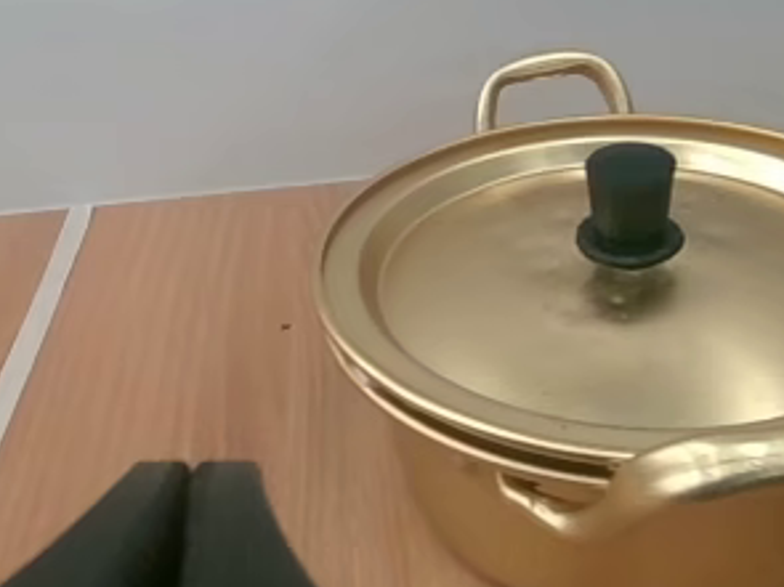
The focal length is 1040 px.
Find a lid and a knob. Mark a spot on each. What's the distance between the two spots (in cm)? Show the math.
Lid: pixel (764, 277), depth ≈ 26.4 cm
Knob: pixel (628, 205), depth ≈ 26.4 cm
Offset across the image ≈ 3.9 cm
Depth offset = 26.4 − 26.4 = 0.0 cm
Straight-line distance = √(offset across the image² + depth offset²) = √(3.9² + 0.0²) = 3.9 cm
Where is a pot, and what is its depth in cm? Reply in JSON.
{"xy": [633, 559], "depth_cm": 23.7}
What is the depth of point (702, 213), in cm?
29.1
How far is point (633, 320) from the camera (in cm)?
25.3
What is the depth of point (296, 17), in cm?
46.0
